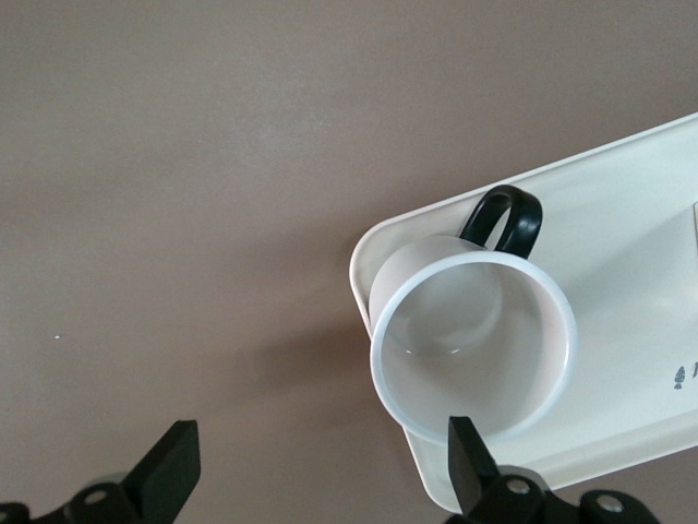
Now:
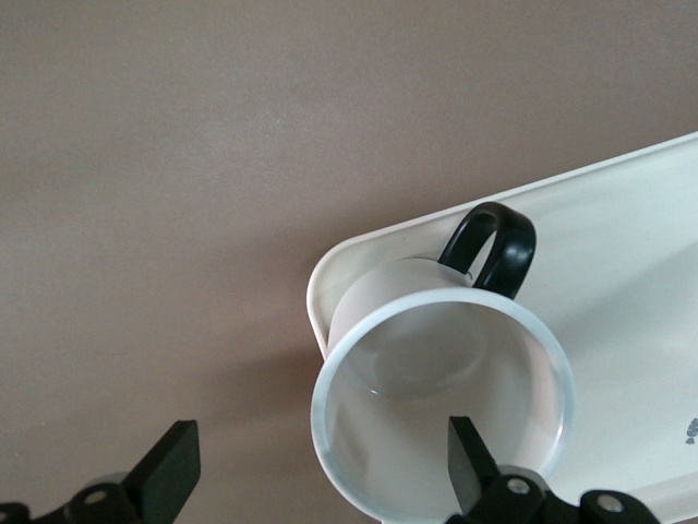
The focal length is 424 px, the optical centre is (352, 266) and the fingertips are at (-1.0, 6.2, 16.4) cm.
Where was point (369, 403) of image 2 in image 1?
[405, 362]
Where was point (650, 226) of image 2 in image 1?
[638, 202]
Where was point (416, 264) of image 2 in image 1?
[440, 240]
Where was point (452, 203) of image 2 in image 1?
[470, 187]
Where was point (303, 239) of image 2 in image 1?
[344, 223]
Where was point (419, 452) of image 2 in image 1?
[450, 395]
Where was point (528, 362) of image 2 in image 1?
[538, 314]
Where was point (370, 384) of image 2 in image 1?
[404, 345]
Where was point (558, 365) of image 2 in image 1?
[563, 310]
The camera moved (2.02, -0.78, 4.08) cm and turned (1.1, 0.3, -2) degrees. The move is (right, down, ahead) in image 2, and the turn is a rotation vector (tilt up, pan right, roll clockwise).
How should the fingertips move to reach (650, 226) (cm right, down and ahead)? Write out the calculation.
In image 1: (638, 202)
Lens distortion: small
Without the rotation = (638, 202) rotated by (-1.1, -0.3, 2) degrees = (636, 220)
Parallax in x = 636 − 650 = -14 px
Pixels from centre = 636 − 352 = 284 px
Depth = (focal length × move right − pixels from centre × move ahead) ÷ parallax = (424 × 2.02 − 284 × 4.08) ÷ (-14) = (856.48 − 1158.72) ÷ (-14) = -302.24 ÷ (-14) = 21.6 cm
Right of the camera ≈ 15.3 cm
Down from the camera ≈ -2.1 cm
From the fingertips = (right, down, depth) − fingertips = (15.3, -2.1, 21.6) − (-1.0, 6.2, 16.4) = (16.3, -8.3, 5.2) cm
Between the fingers? no
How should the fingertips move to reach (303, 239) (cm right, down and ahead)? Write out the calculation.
In image 1: (344, 223)
Lens distortion: small
Without the rotation = (344, 223) rotated by (-1.1, -0.3, 2) degrees = (343, 231)
Parallax in x = 343 − 303 = 40 px
Pixels from centre = 343 − 352 = -9 px
Depth = (focal length × move right − pixels from centre × move ahead) ÷ parallax = (424 × 2.02 − (-9) × 4.08) ÷ 40 = (856.48 − (-36.72)) ÷ 40 = 893.2 ÷ 40 = 22.3 cm
Right of the camera = (x − centre x) × depth ÷ focal length = (303 − 352) × 22.3 ÷ 424 = -2.6 cm
Down from the camera = (y − centre y) × depth ÷ focal length = (239 − 266) × 22.3 ÷ 424 = -1.4 cm
From the fingertips = (right, down, depth) − fingertips = (-2.6, -1.4, 22.3) − (-1.0, 6.2, 16.4) = (-1.6, -7.6, 5.9) cm
Between the fingers? no
